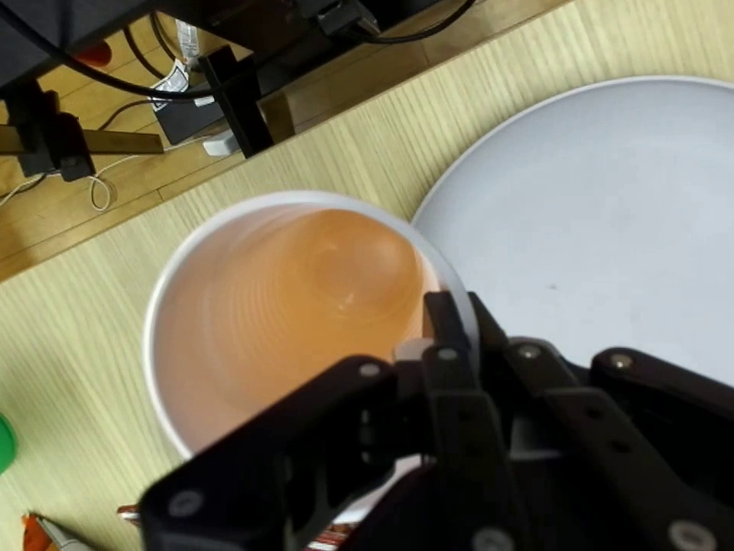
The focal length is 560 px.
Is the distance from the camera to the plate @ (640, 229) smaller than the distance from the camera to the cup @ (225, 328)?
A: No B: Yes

A

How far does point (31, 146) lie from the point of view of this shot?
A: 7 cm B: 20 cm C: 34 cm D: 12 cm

C

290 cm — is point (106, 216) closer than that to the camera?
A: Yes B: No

A

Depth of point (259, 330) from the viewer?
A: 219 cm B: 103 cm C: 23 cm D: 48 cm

C

